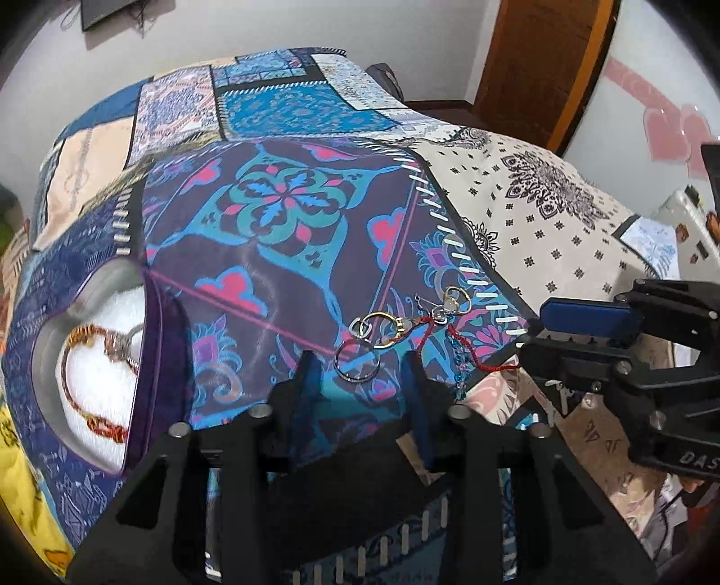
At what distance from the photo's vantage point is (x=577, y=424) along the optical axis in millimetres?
102

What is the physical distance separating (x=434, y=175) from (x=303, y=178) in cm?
9.4

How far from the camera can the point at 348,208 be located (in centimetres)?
15.3

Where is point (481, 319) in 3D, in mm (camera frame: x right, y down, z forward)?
(70, 17, 150)

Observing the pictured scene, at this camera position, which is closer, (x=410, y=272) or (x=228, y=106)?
(x=410, y=272)

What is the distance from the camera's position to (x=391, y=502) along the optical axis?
88mm

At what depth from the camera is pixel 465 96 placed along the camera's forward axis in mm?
1650

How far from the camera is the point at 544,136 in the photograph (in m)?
1.224

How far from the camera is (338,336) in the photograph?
0.436ft

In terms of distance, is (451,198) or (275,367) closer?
(275,367)

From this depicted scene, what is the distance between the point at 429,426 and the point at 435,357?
0.062m

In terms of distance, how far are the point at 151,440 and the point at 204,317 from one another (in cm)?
6.8

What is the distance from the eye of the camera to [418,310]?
0.485 feet

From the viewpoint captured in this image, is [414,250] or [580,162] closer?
[414,250]

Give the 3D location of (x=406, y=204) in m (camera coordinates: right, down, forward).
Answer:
(0.028, -0.054, 0.167)

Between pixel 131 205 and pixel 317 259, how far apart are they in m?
0.139

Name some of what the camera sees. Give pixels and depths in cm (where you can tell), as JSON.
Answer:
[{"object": "bed", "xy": [563, 225], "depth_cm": 14.8}, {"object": "heart-shaped box", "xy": [90, 360]}]

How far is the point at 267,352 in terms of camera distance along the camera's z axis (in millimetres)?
121
